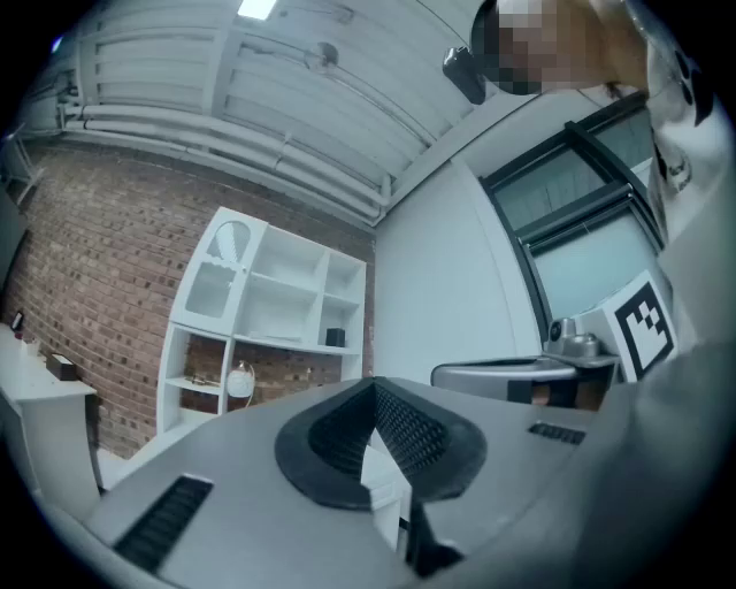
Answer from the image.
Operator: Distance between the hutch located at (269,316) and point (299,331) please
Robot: My estimate is 8.3 inches.
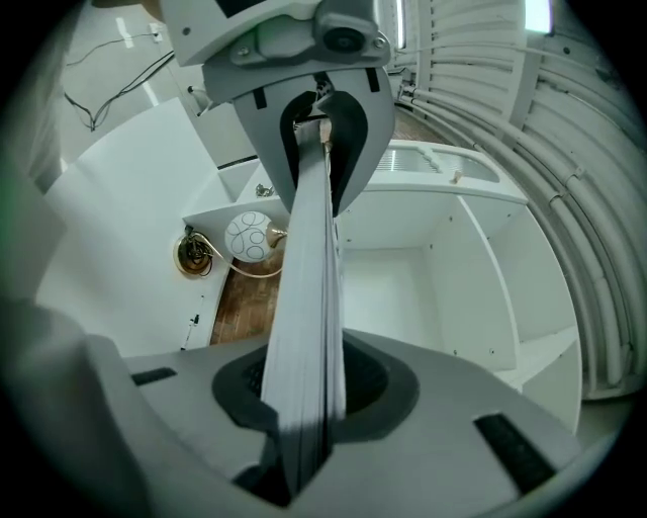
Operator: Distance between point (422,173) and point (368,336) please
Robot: My estimate is 15.7 inches.
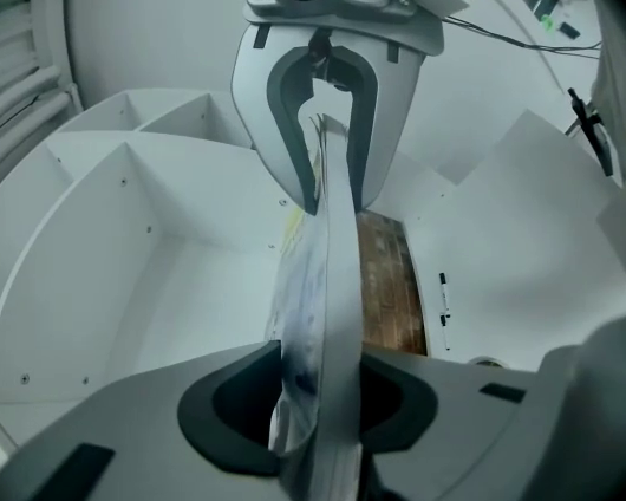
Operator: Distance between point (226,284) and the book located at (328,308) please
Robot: My estimate is 12.9 inches.
